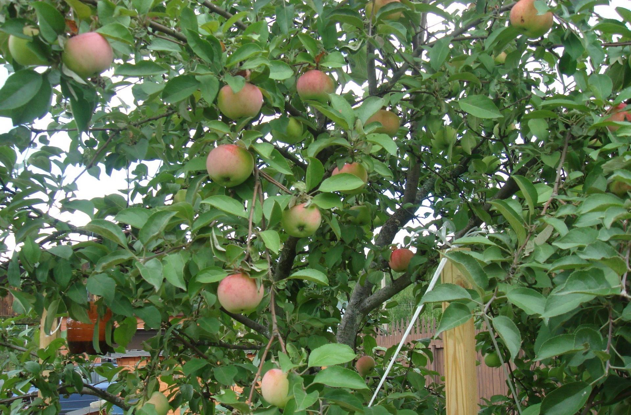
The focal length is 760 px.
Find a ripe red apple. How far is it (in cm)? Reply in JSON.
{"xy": [87, 54], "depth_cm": 107.9}
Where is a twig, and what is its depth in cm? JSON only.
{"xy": [558, 172], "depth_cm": 134.2}
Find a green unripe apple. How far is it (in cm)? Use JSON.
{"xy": [24, 49], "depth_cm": 108.9}
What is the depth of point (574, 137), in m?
1.412
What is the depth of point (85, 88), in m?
1.148
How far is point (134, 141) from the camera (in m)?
1.547
